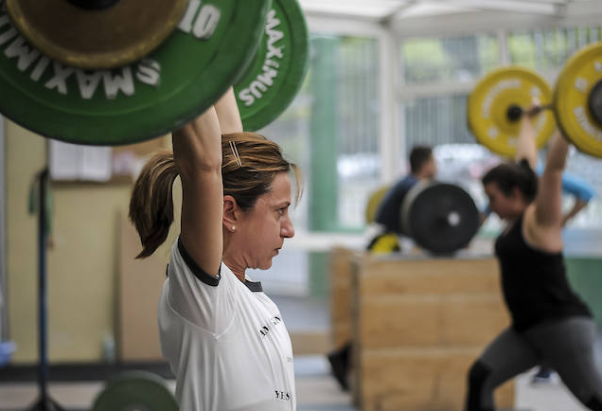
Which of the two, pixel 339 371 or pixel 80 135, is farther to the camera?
pixel 339 371

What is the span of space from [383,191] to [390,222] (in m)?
0.95

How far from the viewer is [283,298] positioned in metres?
10.9

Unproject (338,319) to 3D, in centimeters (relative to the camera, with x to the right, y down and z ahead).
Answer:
(28, 87, 656)

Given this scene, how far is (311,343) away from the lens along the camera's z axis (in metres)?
7.40

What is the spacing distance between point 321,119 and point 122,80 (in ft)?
29.4

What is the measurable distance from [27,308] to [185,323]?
19.4ft

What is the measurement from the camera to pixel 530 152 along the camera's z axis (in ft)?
13.2

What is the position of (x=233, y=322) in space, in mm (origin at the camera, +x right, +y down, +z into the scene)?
(-115, 198, 1465)

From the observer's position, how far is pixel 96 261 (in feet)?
23.2

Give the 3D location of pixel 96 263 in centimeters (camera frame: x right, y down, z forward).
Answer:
(-167, 47, 707)

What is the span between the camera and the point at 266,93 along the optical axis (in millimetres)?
2035

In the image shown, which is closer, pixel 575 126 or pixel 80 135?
pixel 80 135

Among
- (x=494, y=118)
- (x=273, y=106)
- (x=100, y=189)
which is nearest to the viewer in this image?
(x=273, y=106)

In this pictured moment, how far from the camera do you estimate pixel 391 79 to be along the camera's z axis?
25.3ft

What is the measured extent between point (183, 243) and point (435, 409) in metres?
4.15

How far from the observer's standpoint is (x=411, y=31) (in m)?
7.53

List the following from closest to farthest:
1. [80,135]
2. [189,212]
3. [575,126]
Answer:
[80,135], [189,212], [575,126]

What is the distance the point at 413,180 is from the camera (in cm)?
587

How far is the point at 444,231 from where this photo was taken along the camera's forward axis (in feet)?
17.3

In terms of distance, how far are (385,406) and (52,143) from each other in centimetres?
340

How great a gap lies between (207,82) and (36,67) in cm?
23

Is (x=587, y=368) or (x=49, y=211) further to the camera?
(x=49, y=211)
